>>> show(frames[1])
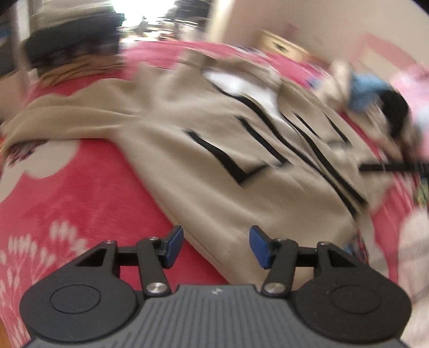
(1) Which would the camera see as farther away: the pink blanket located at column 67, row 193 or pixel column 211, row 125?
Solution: pixel column 211, row 125
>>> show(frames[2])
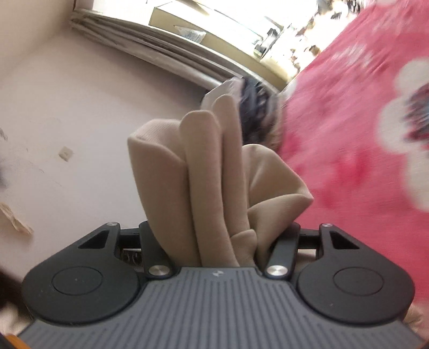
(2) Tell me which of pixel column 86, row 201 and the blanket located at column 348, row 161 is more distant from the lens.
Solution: pixel column 86, row 201
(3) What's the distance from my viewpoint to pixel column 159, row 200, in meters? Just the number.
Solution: 0.064
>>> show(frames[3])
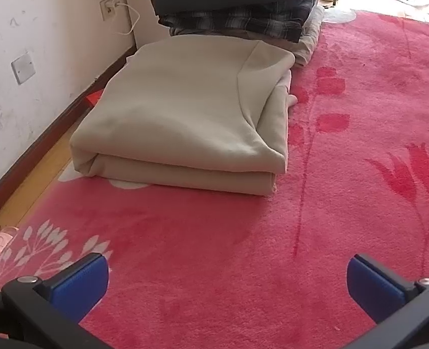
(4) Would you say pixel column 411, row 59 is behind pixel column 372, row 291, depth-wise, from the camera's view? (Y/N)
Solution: Y
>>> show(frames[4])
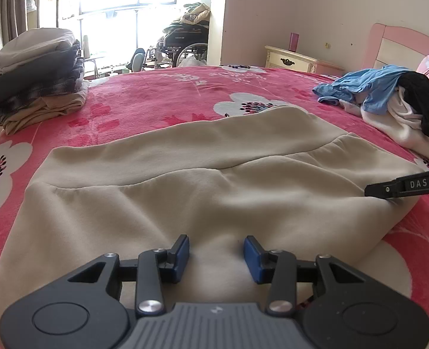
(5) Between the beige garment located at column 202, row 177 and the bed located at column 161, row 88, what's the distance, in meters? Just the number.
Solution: 0.438
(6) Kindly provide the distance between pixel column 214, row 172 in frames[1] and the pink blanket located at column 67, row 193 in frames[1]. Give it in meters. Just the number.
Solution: 0.187
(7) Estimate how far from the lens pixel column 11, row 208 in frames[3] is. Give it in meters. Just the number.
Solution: 1.089
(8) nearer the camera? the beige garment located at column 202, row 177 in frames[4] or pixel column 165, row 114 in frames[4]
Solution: beige garment located at column 202, row 177 in frames[4]
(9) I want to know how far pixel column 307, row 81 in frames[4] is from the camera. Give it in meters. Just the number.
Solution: 0.813
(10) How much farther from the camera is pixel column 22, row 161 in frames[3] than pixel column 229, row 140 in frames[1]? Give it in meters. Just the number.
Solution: 0.850
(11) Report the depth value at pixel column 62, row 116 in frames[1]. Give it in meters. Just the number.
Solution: 0.248
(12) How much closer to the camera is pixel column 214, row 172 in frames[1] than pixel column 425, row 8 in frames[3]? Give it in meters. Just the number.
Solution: 1.598
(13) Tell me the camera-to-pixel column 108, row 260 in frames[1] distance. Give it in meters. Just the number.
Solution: 0.074
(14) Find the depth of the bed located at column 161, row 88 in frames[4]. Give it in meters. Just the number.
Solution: 0.544
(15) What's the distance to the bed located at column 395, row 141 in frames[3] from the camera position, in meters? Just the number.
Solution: 0.438
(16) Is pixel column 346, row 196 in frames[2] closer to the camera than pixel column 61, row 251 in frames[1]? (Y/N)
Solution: N
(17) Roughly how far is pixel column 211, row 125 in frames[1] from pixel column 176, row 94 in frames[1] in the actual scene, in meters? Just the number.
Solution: 0.109
